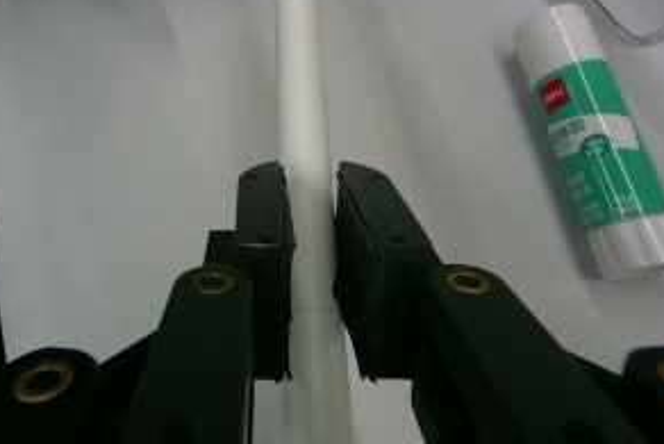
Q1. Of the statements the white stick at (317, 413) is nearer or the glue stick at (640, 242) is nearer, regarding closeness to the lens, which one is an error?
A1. the glue stick is nearer

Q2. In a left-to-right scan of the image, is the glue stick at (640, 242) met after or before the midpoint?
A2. after

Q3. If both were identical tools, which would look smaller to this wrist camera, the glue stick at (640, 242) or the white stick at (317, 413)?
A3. the glue stick

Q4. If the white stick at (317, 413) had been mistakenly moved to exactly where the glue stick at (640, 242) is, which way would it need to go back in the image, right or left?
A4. left

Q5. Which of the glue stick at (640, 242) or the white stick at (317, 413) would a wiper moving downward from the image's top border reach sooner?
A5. the glue stick

